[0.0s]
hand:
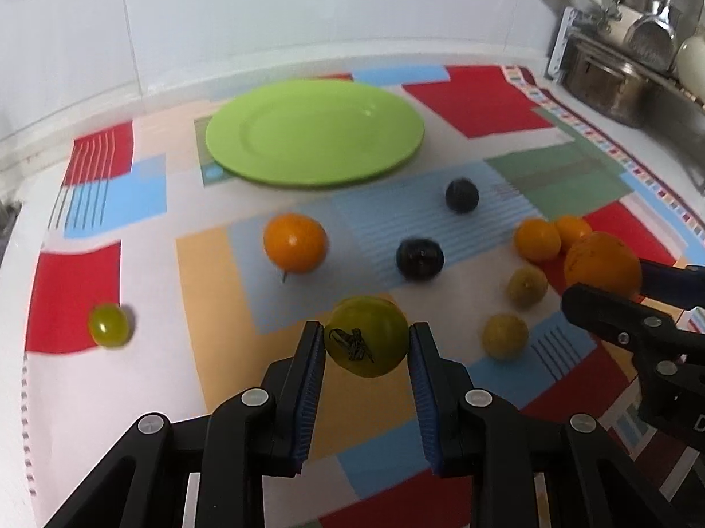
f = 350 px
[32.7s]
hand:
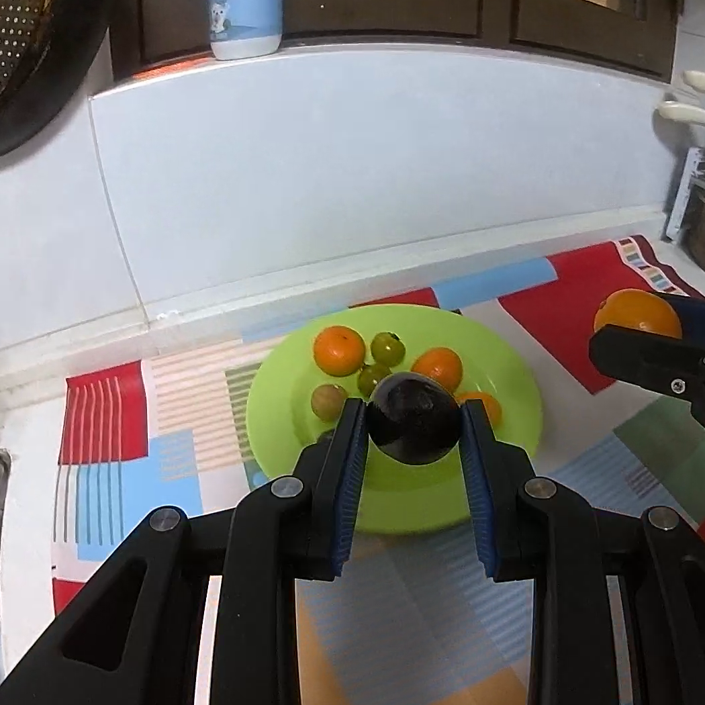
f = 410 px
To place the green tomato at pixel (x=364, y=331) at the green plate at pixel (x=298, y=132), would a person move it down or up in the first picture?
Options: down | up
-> up
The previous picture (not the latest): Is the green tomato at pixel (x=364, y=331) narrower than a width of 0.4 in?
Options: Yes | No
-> No
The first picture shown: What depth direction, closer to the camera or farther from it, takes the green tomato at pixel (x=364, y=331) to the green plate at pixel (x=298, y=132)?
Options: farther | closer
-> farther
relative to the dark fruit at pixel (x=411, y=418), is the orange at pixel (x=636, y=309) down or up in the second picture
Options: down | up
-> up
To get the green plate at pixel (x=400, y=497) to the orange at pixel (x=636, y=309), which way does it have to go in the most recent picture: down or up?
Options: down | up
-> up
